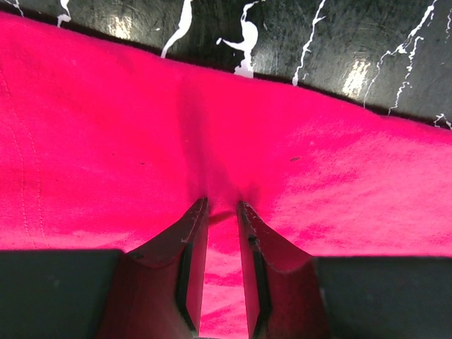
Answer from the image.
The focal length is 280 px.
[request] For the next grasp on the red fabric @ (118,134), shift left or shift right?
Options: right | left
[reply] left
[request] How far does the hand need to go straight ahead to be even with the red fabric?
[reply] 11 millimetres
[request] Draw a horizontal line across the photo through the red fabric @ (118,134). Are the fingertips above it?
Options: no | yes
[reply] no
